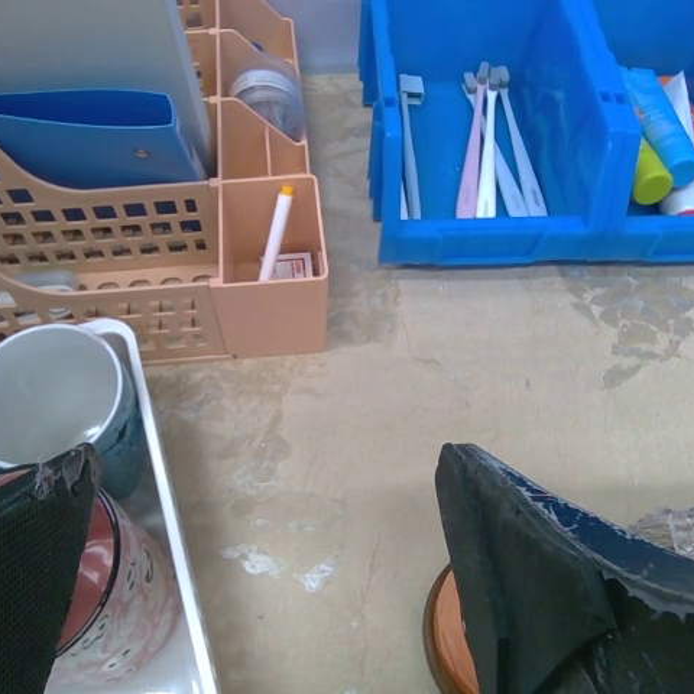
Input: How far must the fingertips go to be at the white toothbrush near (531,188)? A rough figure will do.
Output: 17in.
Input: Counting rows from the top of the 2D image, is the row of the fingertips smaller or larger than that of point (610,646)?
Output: Smaller.
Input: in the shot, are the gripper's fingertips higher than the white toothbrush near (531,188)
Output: No.
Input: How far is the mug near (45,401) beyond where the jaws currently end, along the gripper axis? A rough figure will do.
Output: 5in.
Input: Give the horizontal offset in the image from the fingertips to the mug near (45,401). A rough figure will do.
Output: Left 6in.
